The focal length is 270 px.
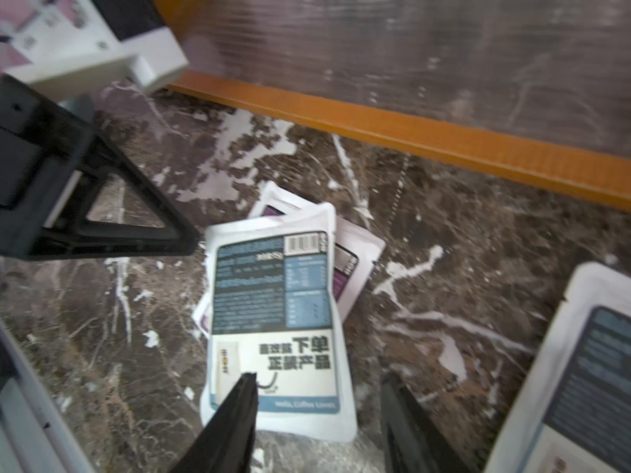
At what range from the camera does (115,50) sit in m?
0.142

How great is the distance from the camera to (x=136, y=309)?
0.225 metres

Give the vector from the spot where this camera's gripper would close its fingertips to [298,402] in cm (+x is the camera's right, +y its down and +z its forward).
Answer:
(-1.0, 3.3, 4.9)

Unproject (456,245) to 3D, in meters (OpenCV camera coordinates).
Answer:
(0.083, 0.005, 0.156)

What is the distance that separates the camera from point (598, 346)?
0.113m

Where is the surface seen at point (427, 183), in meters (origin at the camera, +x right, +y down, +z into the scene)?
(0.073, -0.032, 0.173)

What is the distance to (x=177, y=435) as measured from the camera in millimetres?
180

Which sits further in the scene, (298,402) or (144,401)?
(144,401)

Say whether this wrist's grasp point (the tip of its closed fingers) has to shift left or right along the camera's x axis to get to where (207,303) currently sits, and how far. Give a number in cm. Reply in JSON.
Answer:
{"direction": "left", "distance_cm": 8.4}

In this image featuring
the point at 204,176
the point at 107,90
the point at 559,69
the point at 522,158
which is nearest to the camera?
the point at 522,158

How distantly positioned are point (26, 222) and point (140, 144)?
0.692ft

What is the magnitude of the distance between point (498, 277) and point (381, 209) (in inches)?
2.98

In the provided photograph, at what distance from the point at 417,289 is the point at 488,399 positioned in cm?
5.8

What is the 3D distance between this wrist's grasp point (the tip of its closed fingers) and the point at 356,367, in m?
0.068

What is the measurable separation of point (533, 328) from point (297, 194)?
161 mm

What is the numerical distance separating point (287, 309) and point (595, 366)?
14.3 cm

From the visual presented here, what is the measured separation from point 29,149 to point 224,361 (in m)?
0.133

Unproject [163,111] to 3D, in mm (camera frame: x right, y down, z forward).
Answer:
(-170, -131, 298)

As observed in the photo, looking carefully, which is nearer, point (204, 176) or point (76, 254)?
point (76, 254)

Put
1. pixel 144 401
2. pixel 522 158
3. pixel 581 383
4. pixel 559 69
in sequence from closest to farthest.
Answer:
1. pixel 581 383
2. pixel 522 158
3. pixel 559 69
4. pixel 144 401

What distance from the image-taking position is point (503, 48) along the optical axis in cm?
17.9

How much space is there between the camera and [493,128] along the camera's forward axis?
166 millimetres

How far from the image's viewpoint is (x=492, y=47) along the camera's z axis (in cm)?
18.3

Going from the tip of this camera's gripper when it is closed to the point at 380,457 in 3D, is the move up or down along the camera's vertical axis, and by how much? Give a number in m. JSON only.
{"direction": "down", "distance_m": 0.057}

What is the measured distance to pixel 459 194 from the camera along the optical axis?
0.164 meters

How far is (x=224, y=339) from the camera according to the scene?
0.537ft

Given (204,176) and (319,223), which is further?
(204,176)
